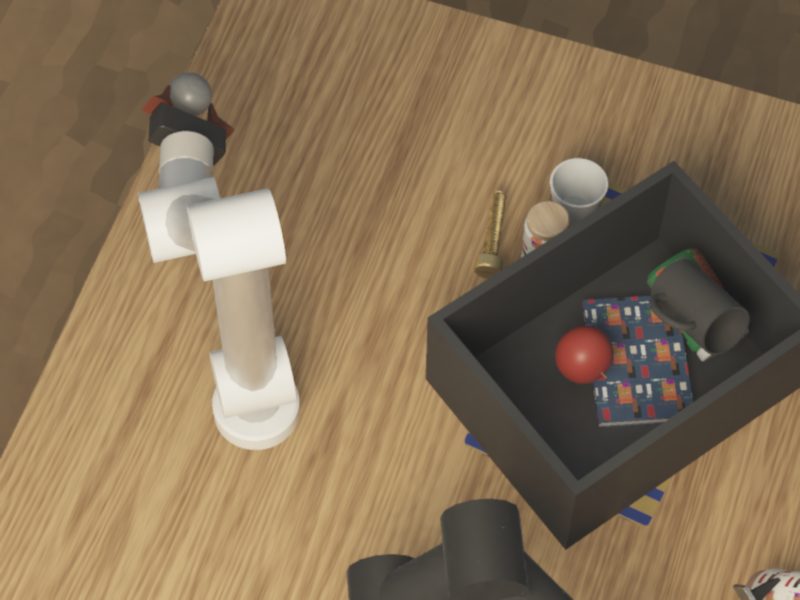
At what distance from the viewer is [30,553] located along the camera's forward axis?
2.671 m

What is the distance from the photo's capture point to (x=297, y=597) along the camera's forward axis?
2643mm

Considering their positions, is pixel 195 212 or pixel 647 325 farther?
pixel 647 325

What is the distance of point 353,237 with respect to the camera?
114.18 inches

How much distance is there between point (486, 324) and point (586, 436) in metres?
0.196

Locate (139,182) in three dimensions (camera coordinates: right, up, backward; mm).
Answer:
(-363, 164, -2942)

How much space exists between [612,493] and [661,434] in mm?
106

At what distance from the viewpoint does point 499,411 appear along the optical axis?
260.1 centimetres

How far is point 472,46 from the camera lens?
3.059m

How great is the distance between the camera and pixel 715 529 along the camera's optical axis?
269.1 centimetres

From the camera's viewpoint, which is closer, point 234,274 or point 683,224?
point 234,274

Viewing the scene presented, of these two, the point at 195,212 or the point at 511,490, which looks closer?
the point at 195,212

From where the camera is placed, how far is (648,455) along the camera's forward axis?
258.8 centimetres

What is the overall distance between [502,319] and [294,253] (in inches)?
12.49

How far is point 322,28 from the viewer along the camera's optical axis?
3.073 metres

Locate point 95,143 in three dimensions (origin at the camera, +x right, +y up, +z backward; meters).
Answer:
(-0.576, 0.296, -3.994)

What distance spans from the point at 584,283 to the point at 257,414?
48.6 cm
